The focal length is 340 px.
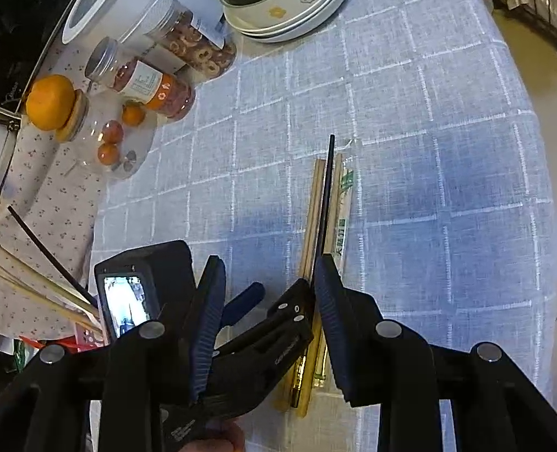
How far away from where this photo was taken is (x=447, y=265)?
0.759 ft

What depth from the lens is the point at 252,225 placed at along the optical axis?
34.1cm

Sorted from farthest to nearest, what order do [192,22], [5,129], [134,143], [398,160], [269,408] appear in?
1. [5,129]
2. [134,143]
3. [192,22]
4. [269,408]
5. [398,160]

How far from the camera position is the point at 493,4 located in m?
0.42

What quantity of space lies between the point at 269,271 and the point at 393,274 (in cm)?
11.7

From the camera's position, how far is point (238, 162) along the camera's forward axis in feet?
1.20

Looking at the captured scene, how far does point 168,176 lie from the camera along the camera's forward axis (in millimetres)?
431

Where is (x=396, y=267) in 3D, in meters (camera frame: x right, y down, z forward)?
(0.092, 0.034, 0.254)

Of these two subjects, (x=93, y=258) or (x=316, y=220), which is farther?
(x=93, y=258)

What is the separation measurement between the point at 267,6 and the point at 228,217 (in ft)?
0.74

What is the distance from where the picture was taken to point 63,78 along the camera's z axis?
365 mm

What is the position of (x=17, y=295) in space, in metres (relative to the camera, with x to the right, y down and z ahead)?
(-0.652, 0.201, 0.660)

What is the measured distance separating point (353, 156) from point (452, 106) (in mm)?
98

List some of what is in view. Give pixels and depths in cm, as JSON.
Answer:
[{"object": "bowl", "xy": [286, 3], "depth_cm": 28.5}, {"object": "chopsticks", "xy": [324, 216], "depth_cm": 29.6}]

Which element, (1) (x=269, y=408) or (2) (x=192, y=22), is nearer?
(1) (x=269, y=408)

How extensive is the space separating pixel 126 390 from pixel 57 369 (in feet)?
0.07

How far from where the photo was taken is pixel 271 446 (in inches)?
11.16

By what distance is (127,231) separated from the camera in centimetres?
46.9
